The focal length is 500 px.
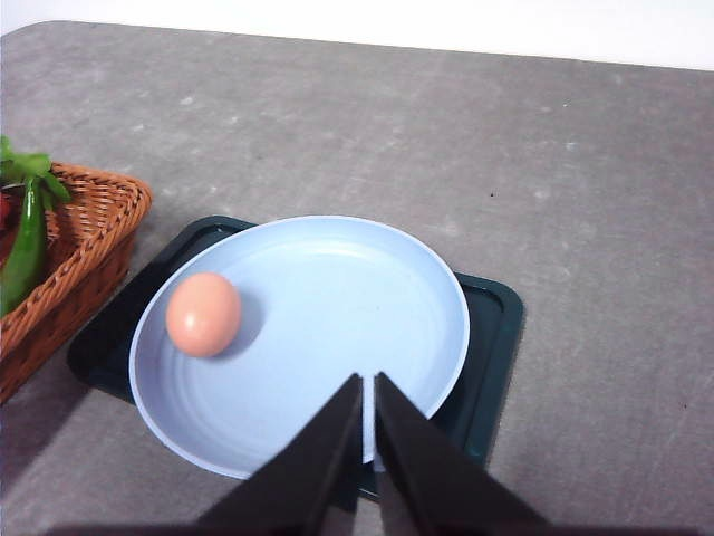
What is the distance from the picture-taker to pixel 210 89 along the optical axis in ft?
1.993

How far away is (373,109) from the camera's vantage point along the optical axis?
0.548m

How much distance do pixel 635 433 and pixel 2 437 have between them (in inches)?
14.09

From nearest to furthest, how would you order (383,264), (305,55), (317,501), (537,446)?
(317,501) → (537,446) → (383,264) → (305,55)

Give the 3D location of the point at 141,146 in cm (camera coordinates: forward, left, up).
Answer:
(52.1, 23.1, 12.3)

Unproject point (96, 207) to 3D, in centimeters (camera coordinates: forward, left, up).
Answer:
(37.8, 20.1, 4.4)

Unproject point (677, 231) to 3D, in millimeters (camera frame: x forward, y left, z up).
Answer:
(382, -234, 26)

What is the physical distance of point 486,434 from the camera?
270 mm

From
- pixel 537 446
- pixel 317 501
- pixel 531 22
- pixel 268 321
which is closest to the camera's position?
pixel 317 501

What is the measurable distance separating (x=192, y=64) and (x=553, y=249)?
530mm

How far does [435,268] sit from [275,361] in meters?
0.118

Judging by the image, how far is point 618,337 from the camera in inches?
12.50

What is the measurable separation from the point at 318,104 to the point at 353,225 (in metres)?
0.252

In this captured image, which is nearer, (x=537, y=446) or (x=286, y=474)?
(x=286, y=474)

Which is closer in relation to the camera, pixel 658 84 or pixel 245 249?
pixel 245 249

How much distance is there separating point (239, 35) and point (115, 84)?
19.1 cm

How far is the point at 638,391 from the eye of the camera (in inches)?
11.46

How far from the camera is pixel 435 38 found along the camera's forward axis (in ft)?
2.088

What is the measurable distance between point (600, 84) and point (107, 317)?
1.757 feet

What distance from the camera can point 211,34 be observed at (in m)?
0.738

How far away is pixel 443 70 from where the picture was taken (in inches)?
23.78

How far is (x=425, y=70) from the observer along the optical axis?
0.607 m

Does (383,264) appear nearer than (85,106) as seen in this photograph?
Yes
